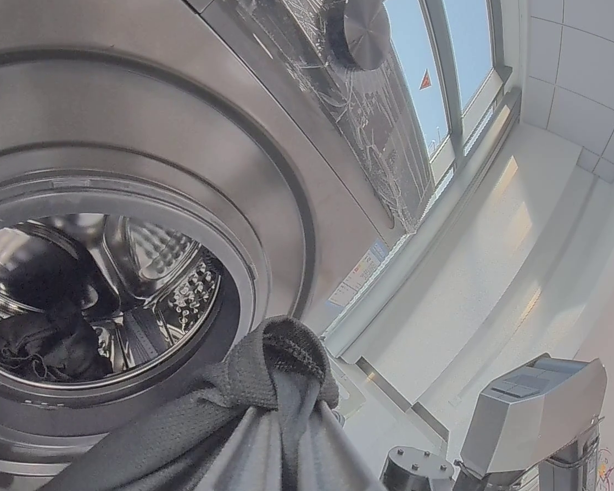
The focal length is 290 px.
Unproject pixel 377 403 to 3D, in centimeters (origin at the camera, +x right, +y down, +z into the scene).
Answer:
(58.2, 127.1, 210.0)

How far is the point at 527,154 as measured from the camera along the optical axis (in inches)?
88.28

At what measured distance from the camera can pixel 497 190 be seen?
89.38 inches

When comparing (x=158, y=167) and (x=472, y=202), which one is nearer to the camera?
(x=158, y=167)

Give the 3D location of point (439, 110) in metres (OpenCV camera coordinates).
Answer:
(0.931, -0.926, 1.776)

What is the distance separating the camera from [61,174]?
0.120 m

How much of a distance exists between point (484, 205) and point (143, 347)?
2662mm

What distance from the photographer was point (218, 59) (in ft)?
0.450

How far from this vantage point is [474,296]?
2.155 m

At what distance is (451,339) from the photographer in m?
2.135

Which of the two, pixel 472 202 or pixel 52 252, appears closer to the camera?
pixel 52 252

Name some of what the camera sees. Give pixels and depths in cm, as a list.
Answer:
- drum (73, 292): 42.5 cm

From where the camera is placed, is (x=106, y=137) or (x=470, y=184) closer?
(x=106, y=137)

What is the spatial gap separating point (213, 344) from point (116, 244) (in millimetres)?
273

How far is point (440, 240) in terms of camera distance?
231.4 centimetres

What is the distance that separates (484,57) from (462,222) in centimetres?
138.1

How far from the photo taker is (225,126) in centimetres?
17.3

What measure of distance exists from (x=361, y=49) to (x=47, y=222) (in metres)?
0.480
